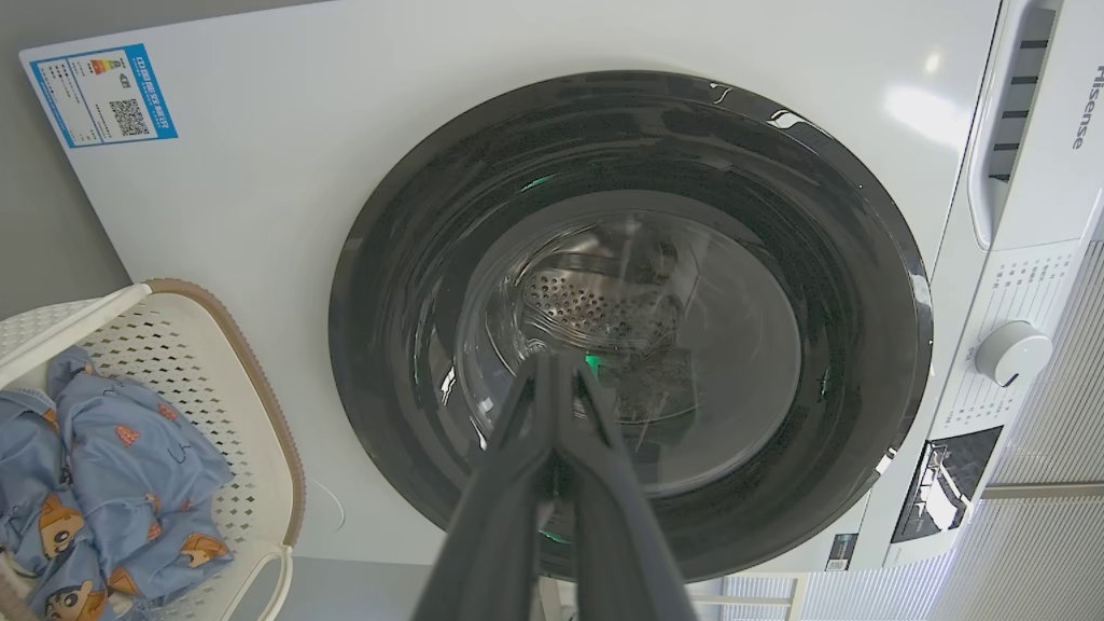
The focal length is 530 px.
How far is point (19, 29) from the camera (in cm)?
37.0
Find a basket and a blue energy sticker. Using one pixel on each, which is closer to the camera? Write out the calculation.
Basket: at (161, 335), depth ≈ 41.6 cm
Blue energy sticker: at (102, 93), depth ≈ 36.3 cm
Comparison: 36.3 < 41.6
Closer to the camera: blue energy sticker
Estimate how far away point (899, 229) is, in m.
0.334
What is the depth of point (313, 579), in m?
0.728
